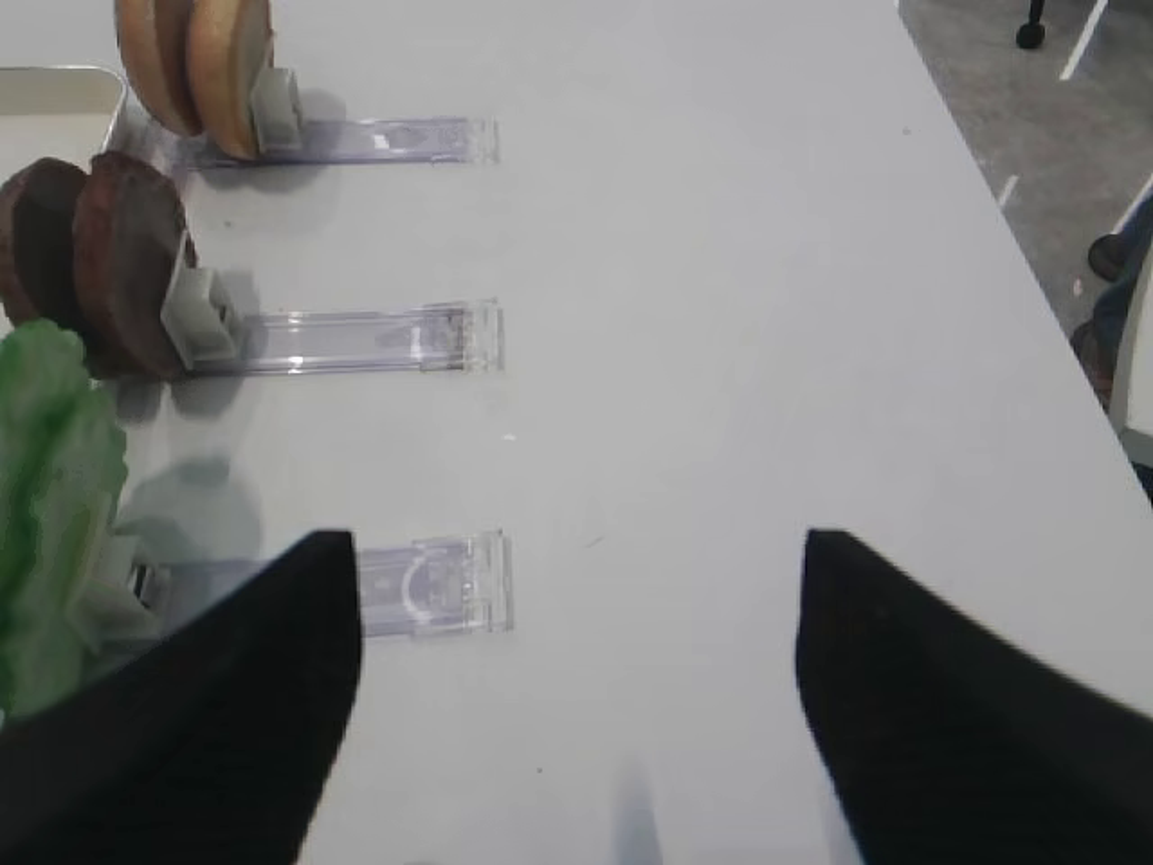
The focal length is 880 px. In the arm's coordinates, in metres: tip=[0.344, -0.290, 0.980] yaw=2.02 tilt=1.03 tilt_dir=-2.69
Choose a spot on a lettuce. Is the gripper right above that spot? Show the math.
Lettuce: at (53, 496)
Going straight down, the gripper lands at: (569, 854)
Offset right in the picture ≈ -0.139 m
Offset up in the picture ≈ 0.068 m
Picture right, in the arm's axes = (cos(yaw), sin(yaw)) = (cos(2.02), sin(2.02)) = (-0.434, 0.901)
Picture up, in the arm's axes = (-sin(yaw), cos(yaw)) = (-0.901, -0.434)
Move = offset right × picture right + offset up × picture up = -0.139 × (-0.434, 0.901) + 0.068 × (-0.901, -0.434) = (-0.001, -0.155) m
New position = tip + move = (0.344, -0.290) + (-0.001, -0.155) = (0.343, -0.445) m
Length of the move = √((-0.001)² + (-0.155)²) = 0.155 m
Lined up (within 0.02 m)? 0.155 ≥ 0.02, so no
